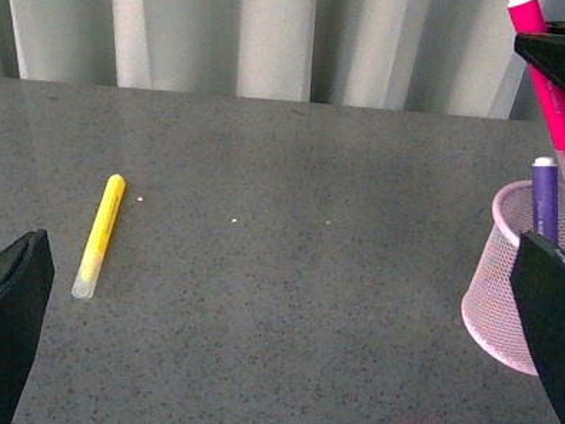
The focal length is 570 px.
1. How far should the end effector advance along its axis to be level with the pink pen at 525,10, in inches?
8.8 inches
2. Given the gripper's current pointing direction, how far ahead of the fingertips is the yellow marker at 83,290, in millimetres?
221 millimetres
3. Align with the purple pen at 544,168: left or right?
right
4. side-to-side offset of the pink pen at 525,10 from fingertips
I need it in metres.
0.155 metres to the right
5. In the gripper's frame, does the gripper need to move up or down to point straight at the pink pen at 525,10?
down
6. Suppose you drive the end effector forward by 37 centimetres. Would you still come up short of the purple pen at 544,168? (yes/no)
no
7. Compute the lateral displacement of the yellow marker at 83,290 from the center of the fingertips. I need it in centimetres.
10.9 centimetres to the left
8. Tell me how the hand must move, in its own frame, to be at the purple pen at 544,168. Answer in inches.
7.7 inches to the right, 5.1 inches down, 8.8 inches forward
